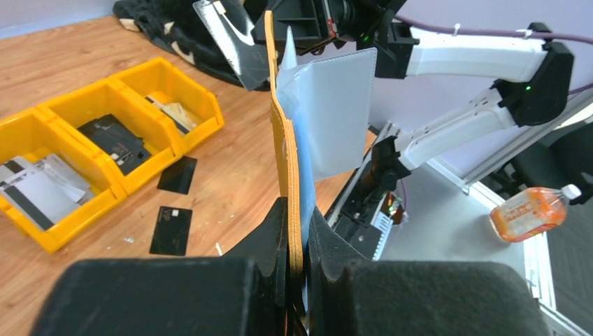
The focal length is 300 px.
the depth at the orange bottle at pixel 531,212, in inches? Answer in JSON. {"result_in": 28.7}
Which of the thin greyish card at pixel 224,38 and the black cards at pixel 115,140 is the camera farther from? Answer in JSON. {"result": "black cards"}
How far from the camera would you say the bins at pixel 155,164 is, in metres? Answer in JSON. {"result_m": 0.507}
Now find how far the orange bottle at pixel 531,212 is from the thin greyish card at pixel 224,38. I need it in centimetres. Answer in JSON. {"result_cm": 80.8}
